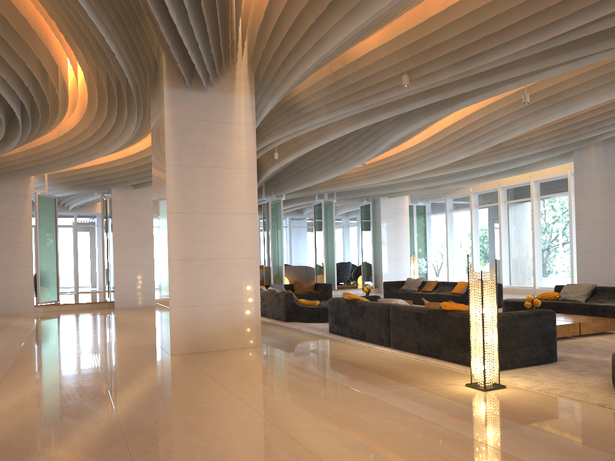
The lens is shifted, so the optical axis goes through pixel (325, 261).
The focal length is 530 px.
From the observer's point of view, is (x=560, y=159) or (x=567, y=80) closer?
(x=567, y=80)

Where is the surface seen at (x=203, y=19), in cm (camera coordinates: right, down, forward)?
(-145, -285, 629)

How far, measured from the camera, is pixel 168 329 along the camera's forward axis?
707 centimetres

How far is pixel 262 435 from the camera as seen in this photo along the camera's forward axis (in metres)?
3.59

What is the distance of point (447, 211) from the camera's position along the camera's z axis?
19998 mm

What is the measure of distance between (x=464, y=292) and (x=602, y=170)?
3.96m

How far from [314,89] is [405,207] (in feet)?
39.9

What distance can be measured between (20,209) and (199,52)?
10878 mm

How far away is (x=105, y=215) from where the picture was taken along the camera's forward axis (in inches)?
646

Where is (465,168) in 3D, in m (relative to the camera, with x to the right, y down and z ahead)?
(3.67, -2.42, 13.97)

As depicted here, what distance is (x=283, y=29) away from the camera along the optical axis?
610cm

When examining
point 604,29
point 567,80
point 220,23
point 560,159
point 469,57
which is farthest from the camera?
point 560,159

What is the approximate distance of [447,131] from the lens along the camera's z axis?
11493 millimetres

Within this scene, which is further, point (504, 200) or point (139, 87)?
point (504, 200)

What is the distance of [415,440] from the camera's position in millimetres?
3401

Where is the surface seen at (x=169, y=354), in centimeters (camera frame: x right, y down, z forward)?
(-208, 124, 706)

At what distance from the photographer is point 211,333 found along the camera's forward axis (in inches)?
283

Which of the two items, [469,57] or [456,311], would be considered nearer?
[456,311]

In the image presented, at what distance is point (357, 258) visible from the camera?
26782mm

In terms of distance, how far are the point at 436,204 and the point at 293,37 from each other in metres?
15.5

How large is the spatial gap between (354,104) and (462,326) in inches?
162

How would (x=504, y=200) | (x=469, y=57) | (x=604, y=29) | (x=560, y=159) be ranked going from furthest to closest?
1. (x=504, y=200)
2. (x=560, y=159)
3. (x=469, y=57)
4. (x=604, y=29)

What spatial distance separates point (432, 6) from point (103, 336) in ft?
23.8
